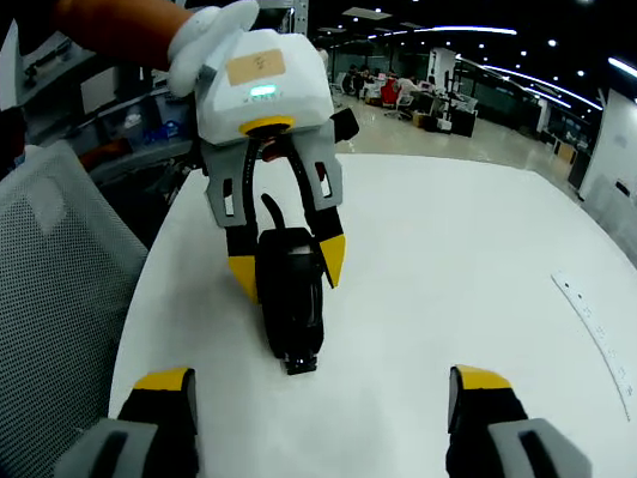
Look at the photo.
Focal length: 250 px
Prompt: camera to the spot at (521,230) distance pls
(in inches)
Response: It's about 14.1 inches away.

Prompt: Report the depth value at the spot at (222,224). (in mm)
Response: Approximately 170 millimeters.

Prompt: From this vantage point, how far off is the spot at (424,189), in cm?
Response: Estimated at 44.0 centimeters.

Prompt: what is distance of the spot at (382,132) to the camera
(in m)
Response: Roughly 3.578 meters from the viewpoint.

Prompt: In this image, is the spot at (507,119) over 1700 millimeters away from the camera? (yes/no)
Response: Yes.

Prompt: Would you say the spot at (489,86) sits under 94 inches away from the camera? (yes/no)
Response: No.

